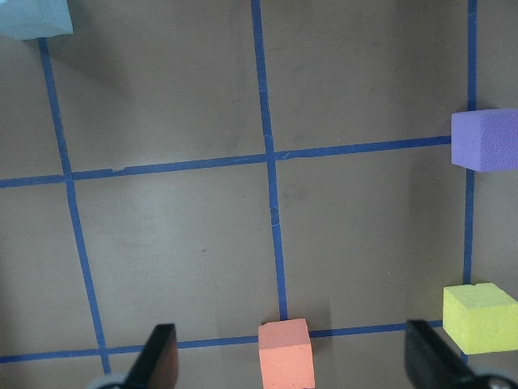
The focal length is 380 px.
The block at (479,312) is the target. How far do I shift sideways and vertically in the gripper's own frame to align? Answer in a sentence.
In gripper coordinates, pointing the fingers straight at the block at (479,312) calls for a shift of 235 mm to the right and 104 mm down.
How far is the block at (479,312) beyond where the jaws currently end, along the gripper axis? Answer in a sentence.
In the pointing direction, the distance still to close between the jaws and the block at (479,312) is 254 mm.
